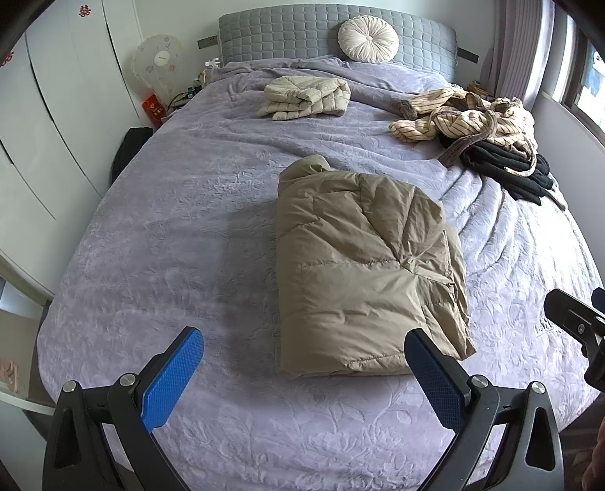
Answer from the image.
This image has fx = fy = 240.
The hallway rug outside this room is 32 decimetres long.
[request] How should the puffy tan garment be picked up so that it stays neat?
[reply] Grip it gently, support it from underneath and keep it level so it doesn't come unfolded.
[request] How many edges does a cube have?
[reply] A cube has 12 edges.
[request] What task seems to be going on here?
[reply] Folding clothes
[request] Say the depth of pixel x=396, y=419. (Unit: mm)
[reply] Measured from the camera, pixel x=396, y=419 is 252 mm away.
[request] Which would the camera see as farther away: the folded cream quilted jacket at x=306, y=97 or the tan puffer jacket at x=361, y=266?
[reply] Of the folded cream quilted jacket at x=306, y=97 and the tan puffer jacket at x=361, y=266, the camera is farther from the folded cream quilted jacket.
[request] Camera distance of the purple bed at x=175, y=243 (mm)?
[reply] The camera depth at the purple bed at x=175, y=243 is 461 mm.
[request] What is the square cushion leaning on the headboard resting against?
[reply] The cushion is actually round, and it rests against the padded grey headboard.
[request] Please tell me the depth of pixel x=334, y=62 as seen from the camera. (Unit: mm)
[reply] Relative to the camera, pixel x=334, y=62 sits at a depth of 1116 mm.
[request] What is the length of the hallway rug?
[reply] The hallway rug is 32 decimetres long.
